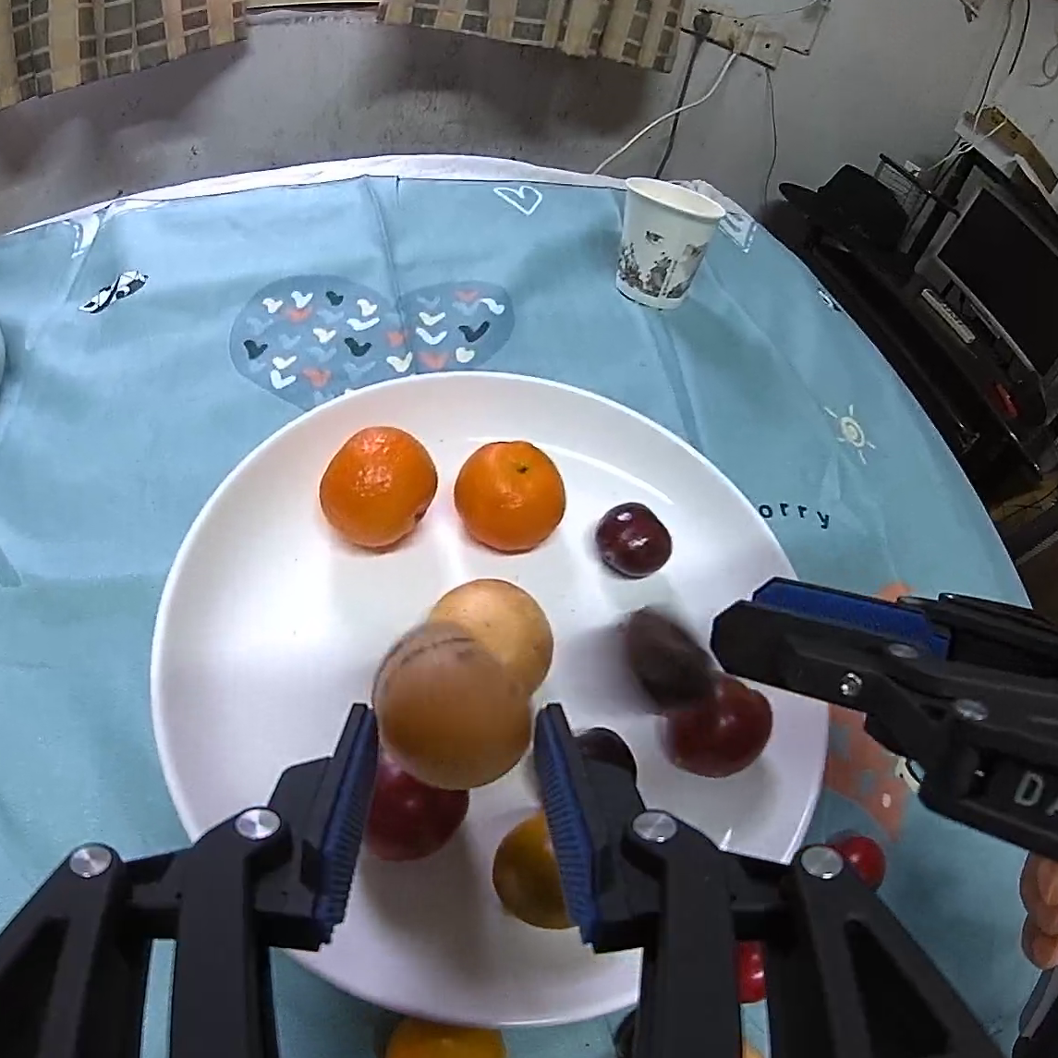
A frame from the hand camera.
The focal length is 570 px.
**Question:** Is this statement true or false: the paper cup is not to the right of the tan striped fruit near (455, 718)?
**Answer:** false

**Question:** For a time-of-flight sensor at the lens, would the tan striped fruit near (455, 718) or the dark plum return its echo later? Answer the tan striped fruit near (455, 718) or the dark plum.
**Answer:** the dark plum

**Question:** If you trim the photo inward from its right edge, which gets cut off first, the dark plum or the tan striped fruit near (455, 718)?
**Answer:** the dark plum

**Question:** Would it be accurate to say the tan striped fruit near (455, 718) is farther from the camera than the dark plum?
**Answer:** no

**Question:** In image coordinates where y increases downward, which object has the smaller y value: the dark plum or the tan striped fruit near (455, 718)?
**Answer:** the dark plum

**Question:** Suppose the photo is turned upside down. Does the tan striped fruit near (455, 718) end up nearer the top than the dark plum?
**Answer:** yes

